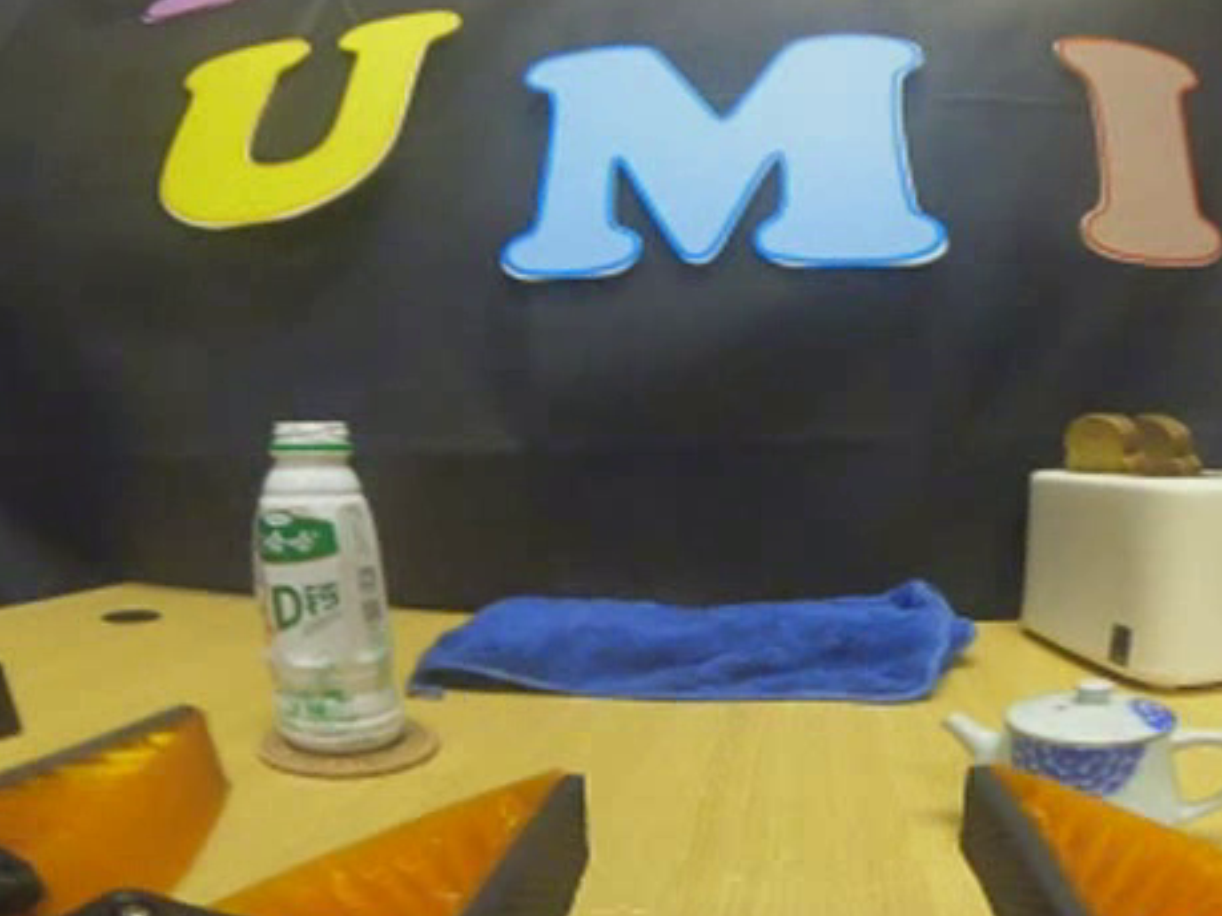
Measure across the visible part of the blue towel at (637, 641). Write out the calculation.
Physical size ~ 35.8 cm
Edges: (435, 641), (967, 641)
Size in the image = 967 - 435 = 532 px
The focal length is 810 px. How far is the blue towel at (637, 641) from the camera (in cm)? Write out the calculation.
Distance = focal length * physical size / size in the image = 810 * 35.8 / 532 = 54.5 cm
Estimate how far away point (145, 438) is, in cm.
66.5
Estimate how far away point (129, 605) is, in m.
0.607
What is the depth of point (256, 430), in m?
0.651
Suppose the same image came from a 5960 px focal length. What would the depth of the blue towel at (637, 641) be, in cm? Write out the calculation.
Distance = focal length * physical size / size in the image = 5960 * 35.8 / 532 = 401.1 cm
